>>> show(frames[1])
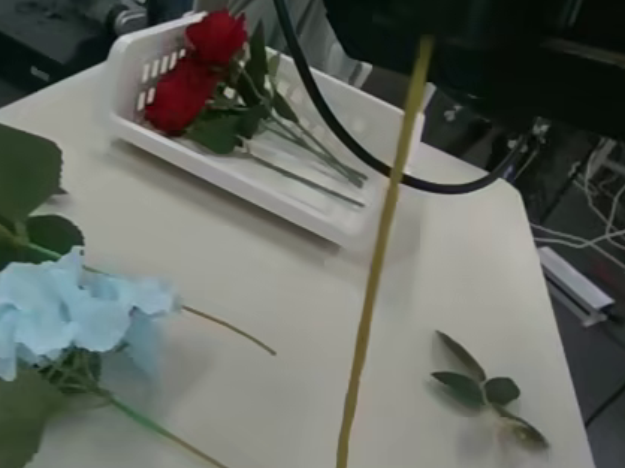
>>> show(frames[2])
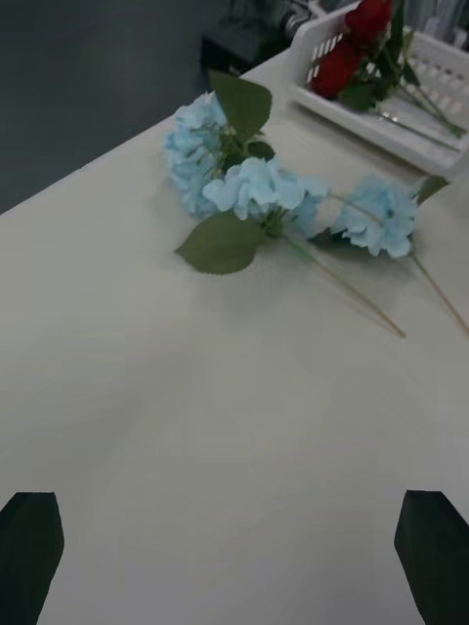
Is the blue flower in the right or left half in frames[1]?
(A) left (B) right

A

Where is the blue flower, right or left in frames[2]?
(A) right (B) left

A

